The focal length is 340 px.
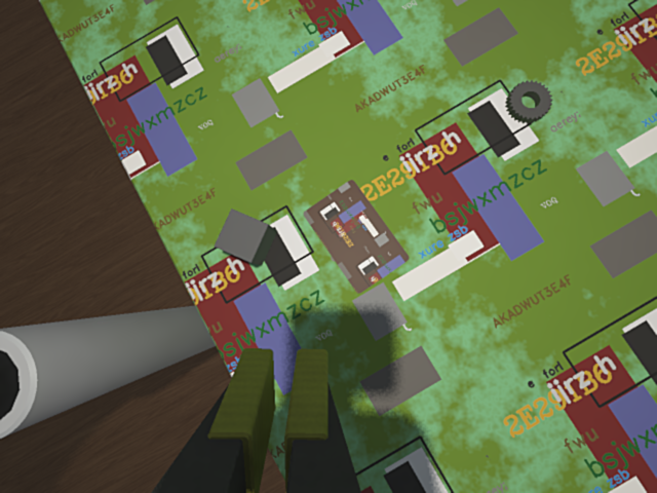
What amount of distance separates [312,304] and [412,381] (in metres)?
0.102

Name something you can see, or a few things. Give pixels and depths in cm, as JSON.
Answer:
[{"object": "block", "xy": [245, 237], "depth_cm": 26.6}, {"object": "card", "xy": [355, 236], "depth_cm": 29.3}, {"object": "gear", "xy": [532, 92], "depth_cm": 29.2}]

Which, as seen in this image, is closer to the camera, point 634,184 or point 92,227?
point 634,184

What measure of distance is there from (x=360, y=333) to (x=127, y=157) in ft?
0.874

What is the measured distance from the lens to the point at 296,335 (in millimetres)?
288

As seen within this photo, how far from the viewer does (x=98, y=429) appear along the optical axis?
3.604 feet

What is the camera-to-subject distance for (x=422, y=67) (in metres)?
0.308

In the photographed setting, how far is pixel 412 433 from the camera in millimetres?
272

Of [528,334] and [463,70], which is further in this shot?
[463,70]

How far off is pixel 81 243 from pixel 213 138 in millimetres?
1146

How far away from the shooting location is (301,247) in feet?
0.972

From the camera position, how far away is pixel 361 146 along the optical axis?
0.303 m

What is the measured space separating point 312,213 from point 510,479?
0.263 m

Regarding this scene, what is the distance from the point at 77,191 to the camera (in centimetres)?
120.2

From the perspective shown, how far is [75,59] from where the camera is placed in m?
0.334

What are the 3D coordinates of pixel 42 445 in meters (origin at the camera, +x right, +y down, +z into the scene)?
(-0.928, 0.645, 1.105)

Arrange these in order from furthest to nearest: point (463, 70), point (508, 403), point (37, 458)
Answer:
point (37, 458) > point (463, 70) > point (508, 403)

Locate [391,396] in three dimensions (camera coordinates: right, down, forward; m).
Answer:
(0.051, 0.122, 0.277)
